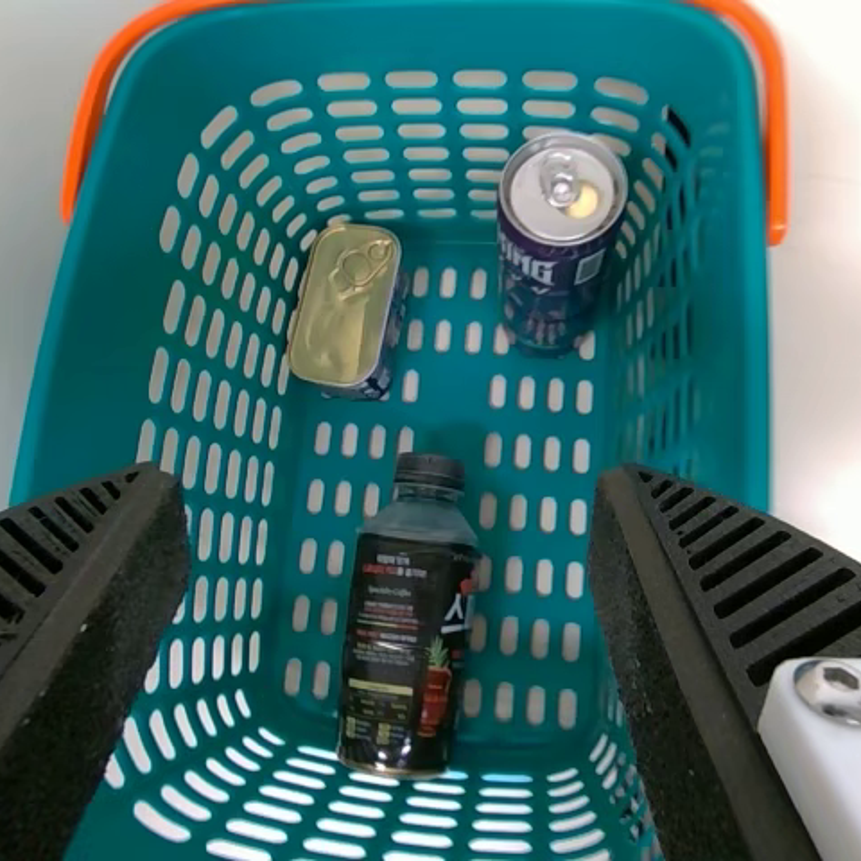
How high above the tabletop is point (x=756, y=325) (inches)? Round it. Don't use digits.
Three inches

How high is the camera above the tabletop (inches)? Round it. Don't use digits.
Twelve inches

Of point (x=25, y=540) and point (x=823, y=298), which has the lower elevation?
Point (x=823, y=298)

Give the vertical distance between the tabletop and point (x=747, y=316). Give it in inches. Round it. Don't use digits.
Three inches

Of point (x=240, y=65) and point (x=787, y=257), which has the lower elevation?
Point (x=787, y=257)

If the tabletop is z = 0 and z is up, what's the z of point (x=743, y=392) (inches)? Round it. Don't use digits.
Three inches

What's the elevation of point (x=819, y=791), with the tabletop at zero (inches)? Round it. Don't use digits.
Nine inches

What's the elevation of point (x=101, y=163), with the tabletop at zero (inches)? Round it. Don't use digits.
Three inches

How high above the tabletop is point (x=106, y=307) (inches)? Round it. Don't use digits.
Two inches

